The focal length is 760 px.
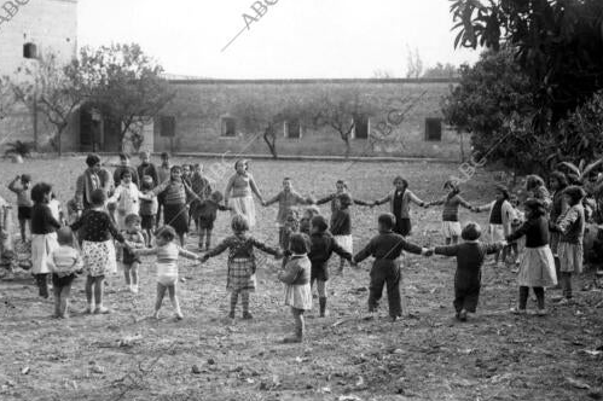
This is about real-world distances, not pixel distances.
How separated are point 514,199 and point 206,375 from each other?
8.68m

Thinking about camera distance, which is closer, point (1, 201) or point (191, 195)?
point (1, 201)

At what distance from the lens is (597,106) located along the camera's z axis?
48.9 feet

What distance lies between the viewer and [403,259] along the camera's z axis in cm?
1270

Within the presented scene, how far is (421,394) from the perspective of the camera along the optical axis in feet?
20.3

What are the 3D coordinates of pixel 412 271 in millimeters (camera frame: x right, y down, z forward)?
(1745, 1110, 11870)

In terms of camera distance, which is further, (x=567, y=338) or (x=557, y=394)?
(x=567, y=338)

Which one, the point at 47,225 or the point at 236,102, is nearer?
the point at 47,225

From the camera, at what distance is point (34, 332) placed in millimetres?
8140

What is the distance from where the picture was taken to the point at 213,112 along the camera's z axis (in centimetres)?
4779

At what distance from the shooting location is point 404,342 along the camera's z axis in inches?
305

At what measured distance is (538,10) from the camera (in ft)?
18.8

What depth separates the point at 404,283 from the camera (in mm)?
10939

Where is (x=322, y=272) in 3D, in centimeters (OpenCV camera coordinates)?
(24, 84, 887)

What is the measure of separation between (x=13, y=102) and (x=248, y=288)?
3880cm

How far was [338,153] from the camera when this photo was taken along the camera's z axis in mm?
44888

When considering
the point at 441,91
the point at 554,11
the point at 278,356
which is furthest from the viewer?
the point at 441,91

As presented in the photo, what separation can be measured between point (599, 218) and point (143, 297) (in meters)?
7.53

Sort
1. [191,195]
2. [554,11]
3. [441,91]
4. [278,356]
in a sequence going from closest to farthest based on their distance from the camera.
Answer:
[554,11], [278,356], [191,195], [441,91]

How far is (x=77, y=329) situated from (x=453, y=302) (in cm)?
432

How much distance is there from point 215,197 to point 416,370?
23.6ft

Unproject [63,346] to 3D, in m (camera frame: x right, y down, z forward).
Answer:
(-2.37, 1.45, 7.64)

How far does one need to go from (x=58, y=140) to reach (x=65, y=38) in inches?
266
